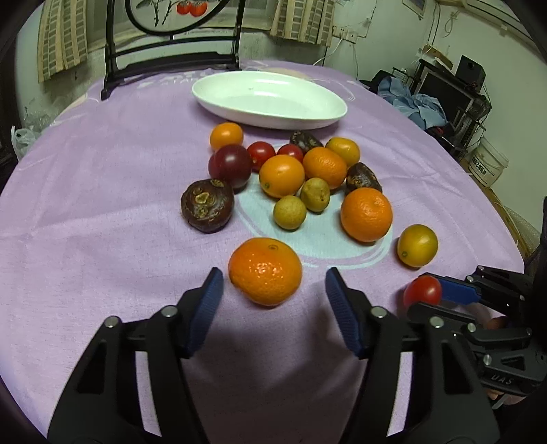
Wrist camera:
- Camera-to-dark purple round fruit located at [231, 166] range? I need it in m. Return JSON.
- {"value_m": 0.164}
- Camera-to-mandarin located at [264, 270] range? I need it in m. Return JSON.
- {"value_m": 0.107}
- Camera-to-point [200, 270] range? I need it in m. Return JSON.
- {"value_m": 0.132}
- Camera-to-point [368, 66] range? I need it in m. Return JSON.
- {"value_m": 1.090}
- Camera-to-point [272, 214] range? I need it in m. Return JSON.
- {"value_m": 0.173}
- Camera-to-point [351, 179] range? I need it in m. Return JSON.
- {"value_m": 0.185}
